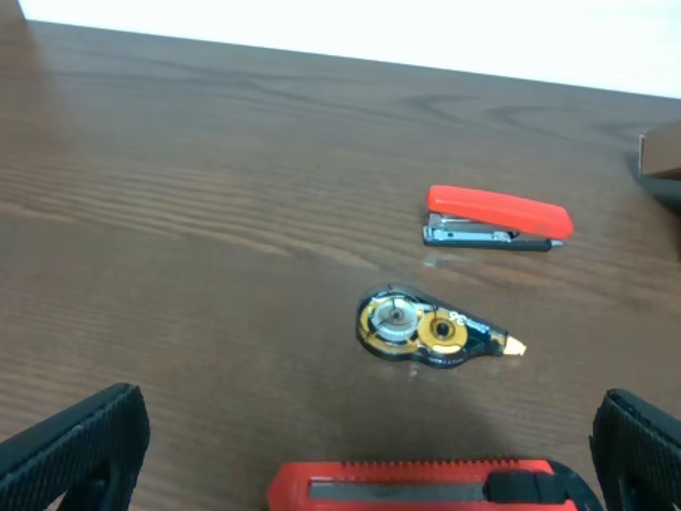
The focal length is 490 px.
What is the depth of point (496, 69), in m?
0.574
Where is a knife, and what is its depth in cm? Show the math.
Pixel: (417, 486)
Opposite edges: (271, 484), (586, 484)
Apparent span = 586 - 271 = 315 px
True span ≈ 14.3 cm
Depth = focal length · true span / apparent span = 490 · 14.3 / 315 = 22.2 cm
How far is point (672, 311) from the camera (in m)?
0.314
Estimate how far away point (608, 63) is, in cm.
55.0
